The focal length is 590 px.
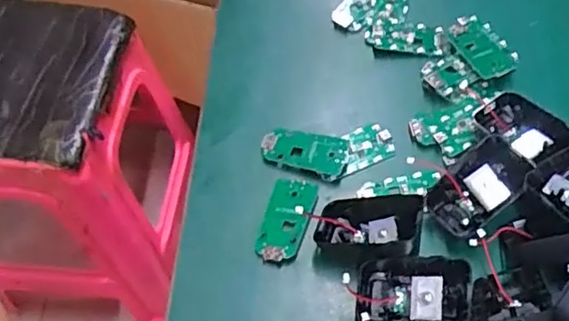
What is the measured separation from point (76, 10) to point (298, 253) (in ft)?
2.250

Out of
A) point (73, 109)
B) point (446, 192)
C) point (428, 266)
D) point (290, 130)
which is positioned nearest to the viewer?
point (428, 266)

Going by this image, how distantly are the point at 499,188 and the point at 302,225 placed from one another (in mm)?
139

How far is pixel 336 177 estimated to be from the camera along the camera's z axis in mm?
430

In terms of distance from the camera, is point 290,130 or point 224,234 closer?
point 224,234

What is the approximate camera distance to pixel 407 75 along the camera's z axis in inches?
18.91

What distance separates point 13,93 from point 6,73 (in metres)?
0.031

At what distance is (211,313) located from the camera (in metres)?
0.382

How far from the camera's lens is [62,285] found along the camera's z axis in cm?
104.8

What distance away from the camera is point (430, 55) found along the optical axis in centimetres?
49.0

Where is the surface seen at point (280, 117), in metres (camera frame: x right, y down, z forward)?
(-0.002, -0.031, 0.463)

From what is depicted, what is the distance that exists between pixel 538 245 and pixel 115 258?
732 mm

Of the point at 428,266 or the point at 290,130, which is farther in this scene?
the point at 290,130

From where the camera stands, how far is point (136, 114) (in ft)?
4.215

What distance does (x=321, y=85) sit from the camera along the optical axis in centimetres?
48.8

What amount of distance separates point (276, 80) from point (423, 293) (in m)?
0.218

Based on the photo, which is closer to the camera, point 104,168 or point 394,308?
point 394,308

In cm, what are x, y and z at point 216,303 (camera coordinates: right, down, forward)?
(-4.4, 9.4, 38.5)

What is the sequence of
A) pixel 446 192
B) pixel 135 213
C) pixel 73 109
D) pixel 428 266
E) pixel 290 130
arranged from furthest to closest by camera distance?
pixel 135 213 → pixel 73 109 → pixel 290 130 → pixel 446 192 → pixel 428 266

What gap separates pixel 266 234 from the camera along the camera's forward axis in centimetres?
40.5

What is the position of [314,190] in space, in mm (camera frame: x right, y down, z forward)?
(22, 22, 425)

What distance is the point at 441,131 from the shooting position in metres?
0.441

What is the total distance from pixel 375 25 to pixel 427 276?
0.234 m
